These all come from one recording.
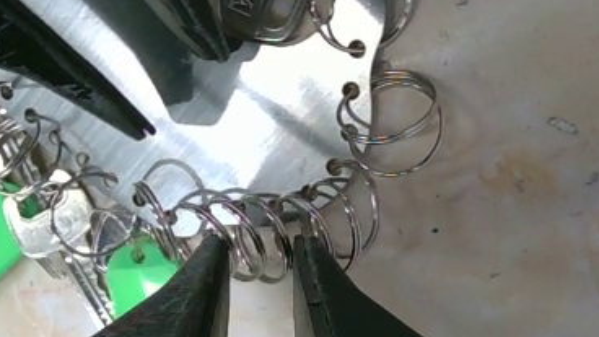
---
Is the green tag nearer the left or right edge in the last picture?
left

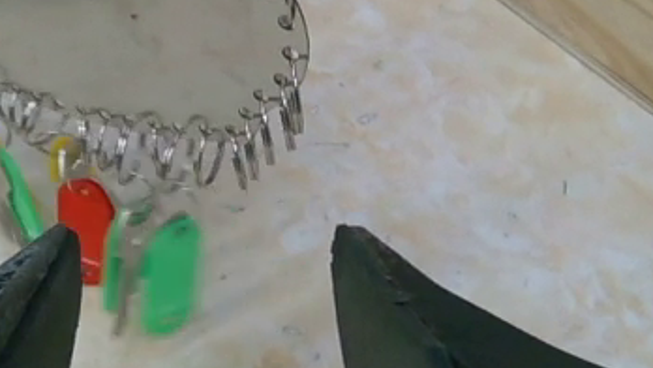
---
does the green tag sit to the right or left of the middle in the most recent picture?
left

